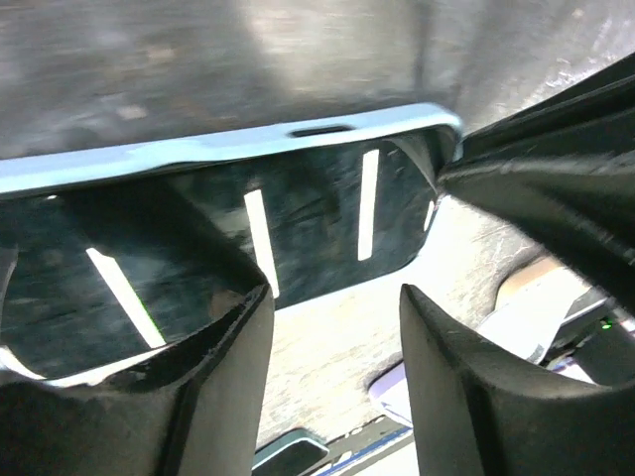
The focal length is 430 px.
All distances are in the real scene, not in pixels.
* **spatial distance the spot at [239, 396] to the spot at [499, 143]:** 10.8 cm.
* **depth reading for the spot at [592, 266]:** 11.6 cm.
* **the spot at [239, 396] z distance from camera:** 9.5 cm.
